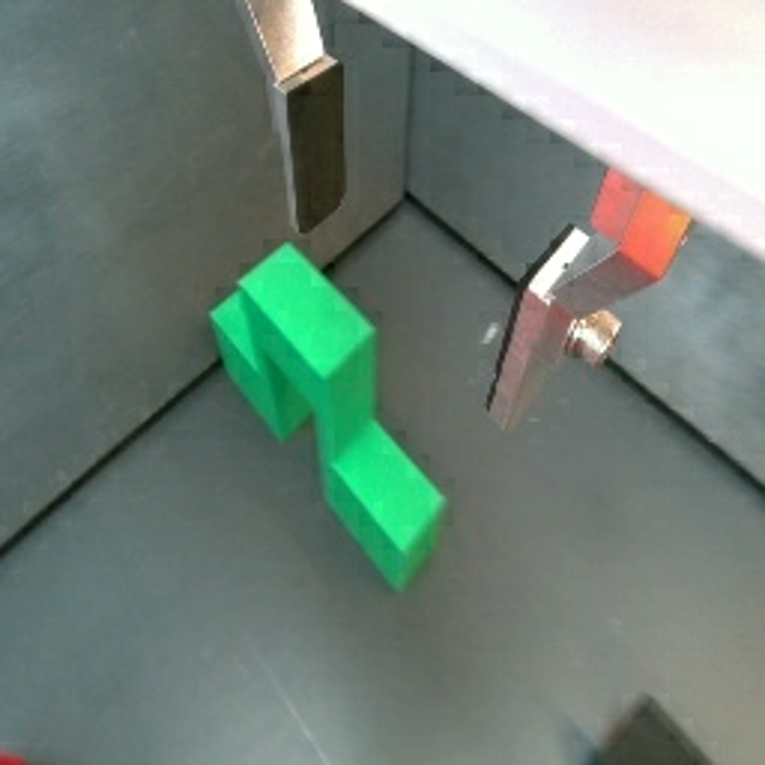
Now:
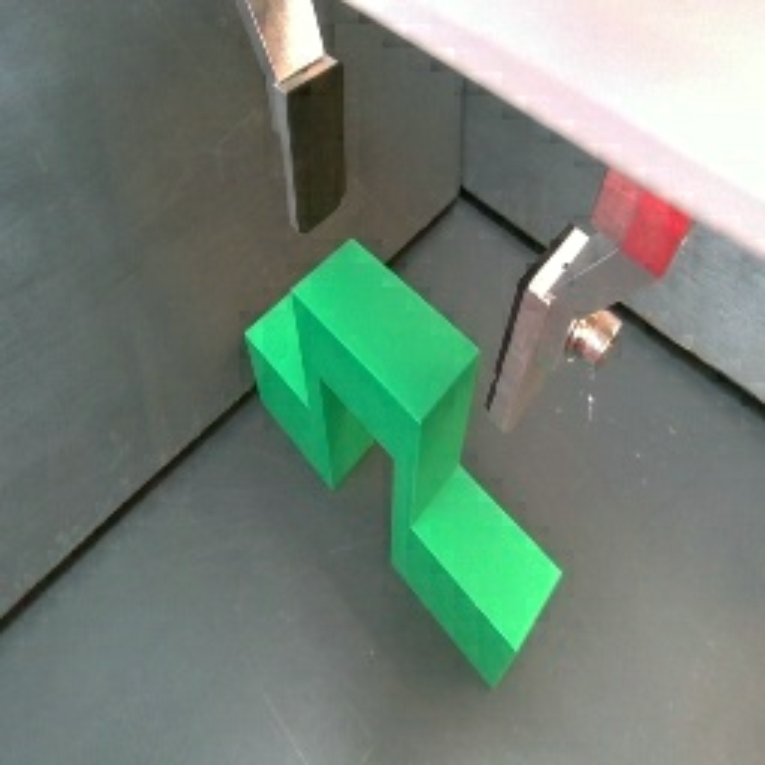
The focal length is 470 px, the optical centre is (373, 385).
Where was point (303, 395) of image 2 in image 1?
[254, 364]
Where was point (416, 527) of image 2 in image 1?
[335, 463]
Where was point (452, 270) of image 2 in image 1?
[393, 264]
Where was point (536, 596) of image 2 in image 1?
[422, 515]
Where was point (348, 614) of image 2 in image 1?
[289, 537]
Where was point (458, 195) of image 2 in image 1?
[403, 199]
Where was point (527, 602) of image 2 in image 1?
[415, 519]
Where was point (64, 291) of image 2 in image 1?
[62, 277]
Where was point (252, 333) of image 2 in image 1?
[215, 314]
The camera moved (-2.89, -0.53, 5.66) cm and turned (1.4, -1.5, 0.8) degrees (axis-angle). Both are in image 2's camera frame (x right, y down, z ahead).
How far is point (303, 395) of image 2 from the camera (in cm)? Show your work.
In image 1: (254, 364)
Lens distortion: small
With the camera's turn undone = (254, 364) rotated by (-1.4, 1.5, -0.8) degrees = (267, 377)
Parallax in x = 267 - 303 = -36 px
Pixels from centre = 267 - 373 = -106 px
Depth = (focal length * move right - pixels from centre * move ahead) / parallax = (470 * (-2.89) - (-106) * 5.66) / (-36) = (-1358.3 - (-599.96)) / (-36) = -758.34 / (-36) = 21.1 cm
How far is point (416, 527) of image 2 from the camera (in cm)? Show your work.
In image 1: (335, 463)
Lens distortion: small, but non-square pixels can throw off triangulation
Depth ~ 18.4 cm
